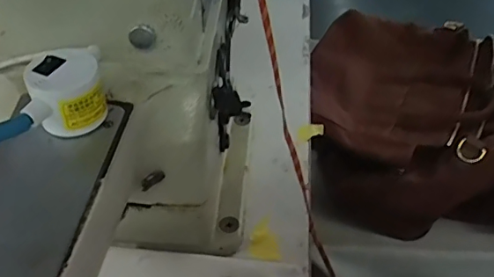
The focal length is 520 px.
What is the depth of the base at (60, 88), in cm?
26.6
